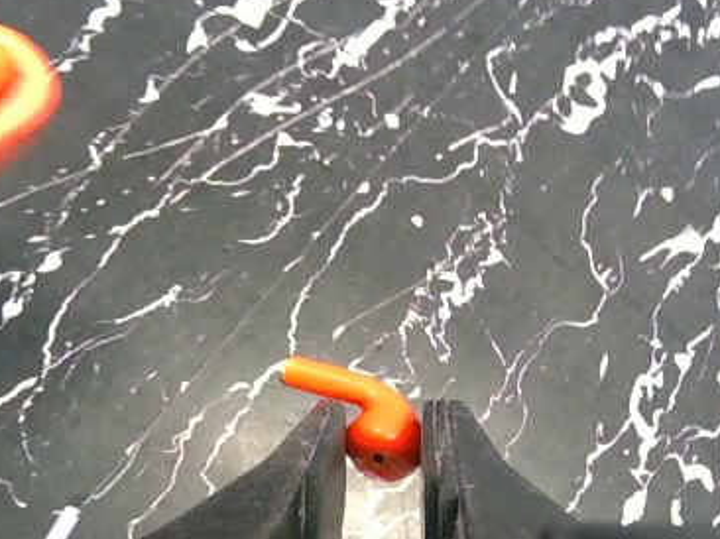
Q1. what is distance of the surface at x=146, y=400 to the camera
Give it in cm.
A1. 29.4 centimeters

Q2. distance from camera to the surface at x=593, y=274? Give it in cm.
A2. 34.2 centimeters

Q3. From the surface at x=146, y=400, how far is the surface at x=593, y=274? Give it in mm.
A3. 196 millimeters

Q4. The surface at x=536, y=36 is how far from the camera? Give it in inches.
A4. 15.0 inches

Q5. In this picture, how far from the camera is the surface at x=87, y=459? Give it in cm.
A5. 28.3 centimeters

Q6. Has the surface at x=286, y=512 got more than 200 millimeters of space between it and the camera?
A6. no

